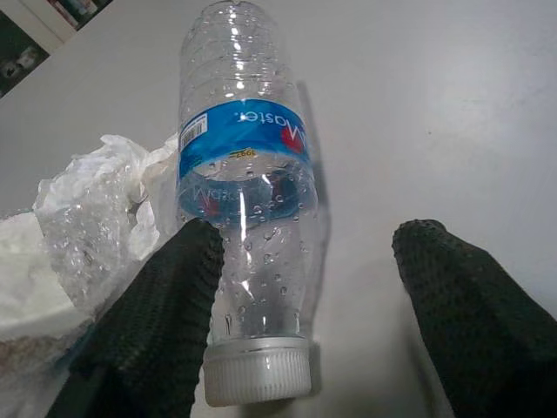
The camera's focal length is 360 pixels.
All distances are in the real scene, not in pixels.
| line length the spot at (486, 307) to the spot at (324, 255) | 7.4 cm |
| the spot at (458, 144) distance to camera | 13.9 cm |
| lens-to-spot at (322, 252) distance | 13.5 cm |
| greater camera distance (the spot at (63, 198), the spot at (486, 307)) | the spot at (63, 198) |
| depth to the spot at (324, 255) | 13.4 cm |
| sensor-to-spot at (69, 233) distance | 14.9 cm |
